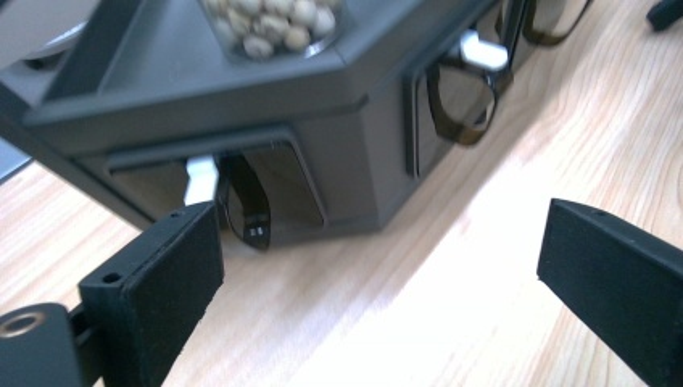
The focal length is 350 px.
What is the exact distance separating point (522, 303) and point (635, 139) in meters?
0.146

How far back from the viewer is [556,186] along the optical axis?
224mm

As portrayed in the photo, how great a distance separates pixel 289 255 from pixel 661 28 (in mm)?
344

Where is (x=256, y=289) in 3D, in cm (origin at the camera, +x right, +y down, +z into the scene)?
(-5.2, 5.9, 21.5)

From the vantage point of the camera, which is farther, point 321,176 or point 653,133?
point 653,133

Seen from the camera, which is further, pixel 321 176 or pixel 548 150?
pixel 548 150

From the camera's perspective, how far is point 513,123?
0.840ft

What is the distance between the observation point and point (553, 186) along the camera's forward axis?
225 mm

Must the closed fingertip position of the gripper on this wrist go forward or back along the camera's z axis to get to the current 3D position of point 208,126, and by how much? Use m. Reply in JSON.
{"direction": "forward", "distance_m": 0.033}

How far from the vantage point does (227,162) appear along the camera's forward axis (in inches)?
6.29

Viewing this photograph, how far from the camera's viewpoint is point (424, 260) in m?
0.210

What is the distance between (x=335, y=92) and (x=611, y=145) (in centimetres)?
20.9

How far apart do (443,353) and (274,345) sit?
3.60 inches

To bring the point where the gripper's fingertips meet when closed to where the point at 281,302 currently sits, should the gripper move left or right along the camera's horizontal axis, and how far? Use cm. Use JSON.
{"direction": "left", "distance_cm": 4.6}

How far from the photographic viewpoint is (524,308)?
0.617ft

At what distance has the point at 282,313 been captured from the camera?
0.670ft

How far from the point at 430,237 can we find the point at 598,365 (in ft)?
0.334

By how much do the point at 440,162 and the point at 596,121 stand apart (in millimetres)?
115

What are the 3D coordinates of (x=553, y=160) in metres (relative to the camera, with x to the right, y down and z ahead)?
(0.143, -0.023, 0.235)

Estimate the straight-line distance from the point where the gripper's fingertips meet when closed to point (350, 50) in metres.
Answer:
0.063

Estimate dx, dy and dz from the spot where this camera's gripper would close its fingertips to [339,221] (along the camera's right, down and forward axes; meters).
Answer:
(-0.011, 0.009, 0.098)

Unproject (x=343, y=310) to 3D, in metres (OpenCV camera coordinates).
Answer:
(0.001, 0.067, 0.200)

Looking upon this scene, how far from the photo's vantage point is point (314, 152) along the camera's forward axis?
0.533 feet

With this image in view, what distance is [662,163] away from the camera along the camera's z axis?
0.728 feet

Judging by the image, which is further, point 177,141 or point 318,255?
point 318,255
